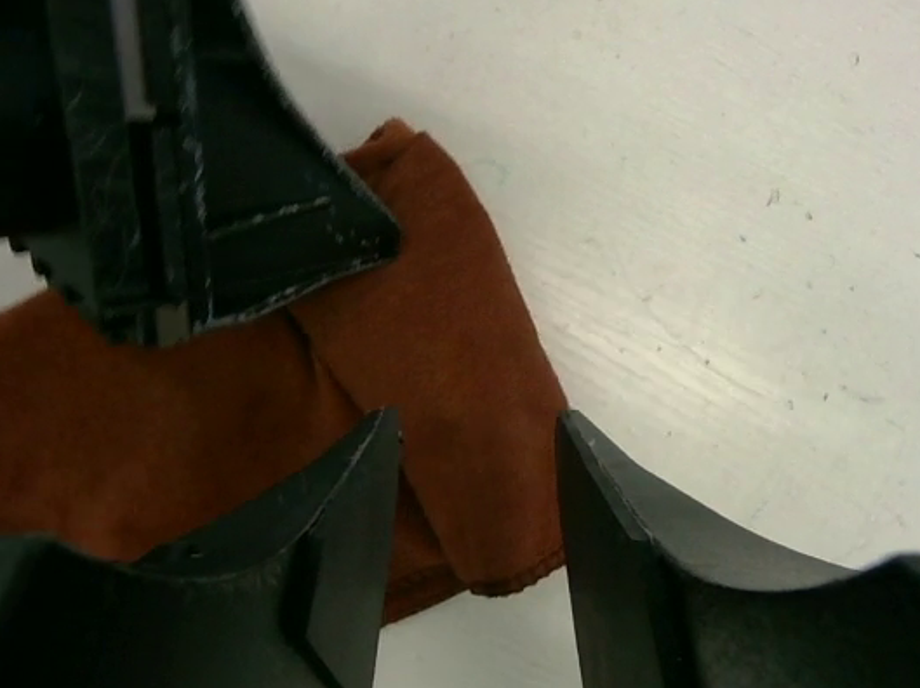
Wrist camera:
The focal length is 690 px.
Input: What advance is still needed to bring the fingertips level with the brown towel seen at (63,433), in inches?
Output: approximately 1.6 in
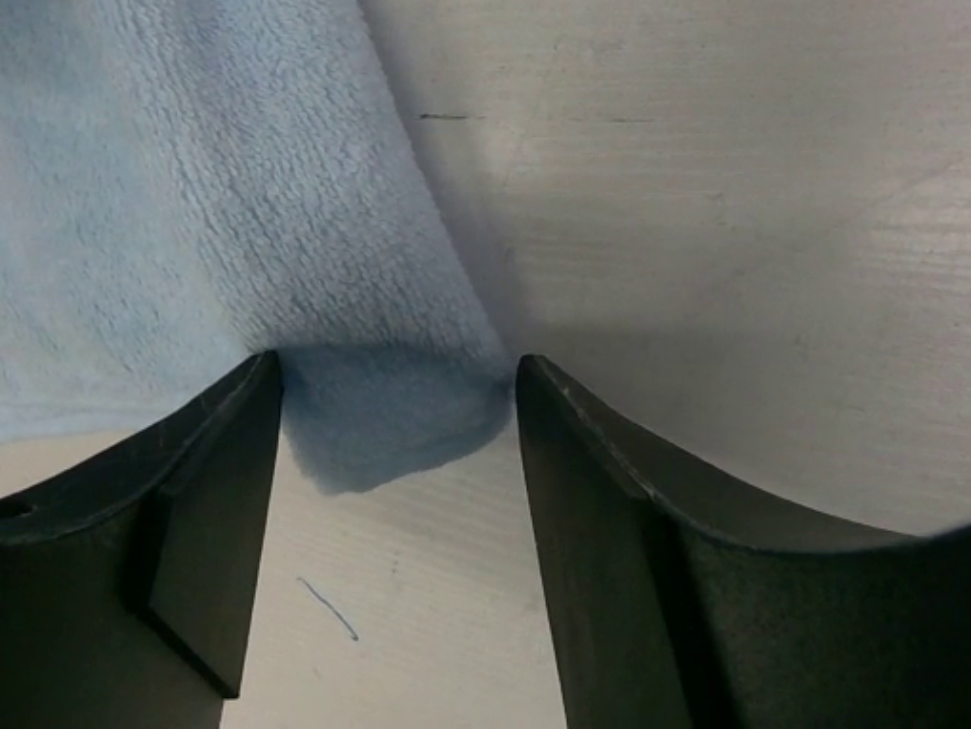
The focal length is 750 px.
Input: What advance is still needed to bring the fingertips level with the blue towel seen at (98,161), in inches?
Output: approximately 2.1 in
